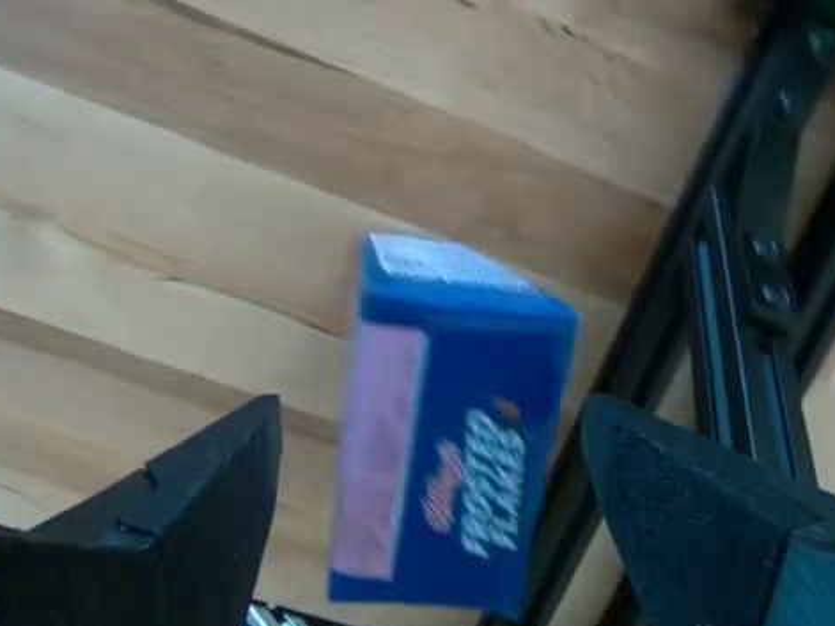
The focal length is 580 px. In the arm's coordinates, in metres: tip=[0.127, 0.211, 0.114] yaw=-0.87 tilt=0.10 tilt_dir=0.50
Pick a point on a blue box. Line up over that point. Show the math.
Blue box: pixel (465, 337)
Where the gripper would land: (406, 285)
Offset right in the picture ≈ 0.007 m
Offset up in the picture ≈ 0.011 m (measured parallel to the ground, though from here the point appears below the landing spot)
Picture right, in the arm's axes = (cos(yaw), sin(yaw)) = (cos(-0.87), sin(-0.87)) = (0.645, -0.764)
Picture up, in the arm's axes = (-sin(yaw), cos(yaw)) = (0.764, 0.645)
Move = offset right * picture right + offset up * picture up = 0.007 * (0.645, -0.764) + 0.011 * (0.764, 0.645) = (0.013, 0.002) m
Target = tip + move = (0.127, 0.211) + (0.013, 0.002) = (0.140, 0.213) m
Length of the move = sqrt(0.013^2 + 0.002^2) = 0.013 m
Lined up already (within 0.02 m)? 0.013 < 0.02, so yes
